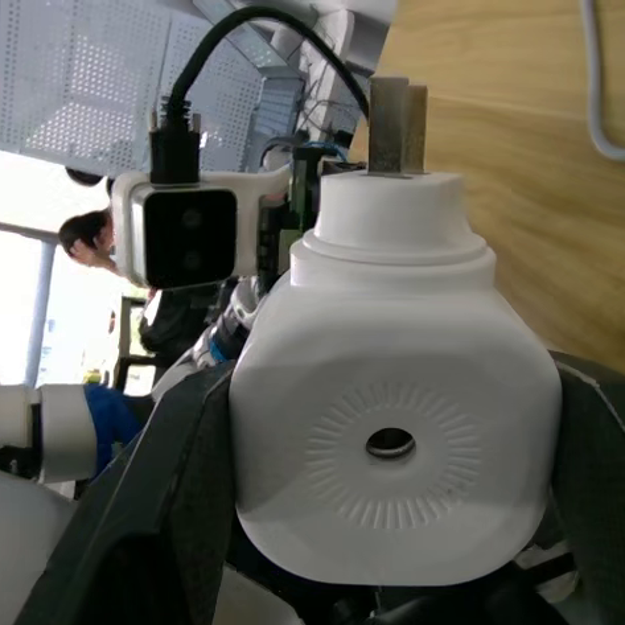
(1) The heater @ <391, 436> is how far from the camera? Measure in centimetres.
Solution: Approximately 8.9 centimetres
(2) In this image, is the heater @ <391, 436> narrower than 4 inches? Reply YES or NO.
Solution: YES
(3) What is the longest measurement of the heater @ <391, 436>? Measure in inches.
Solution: Approximately 3.5 inches
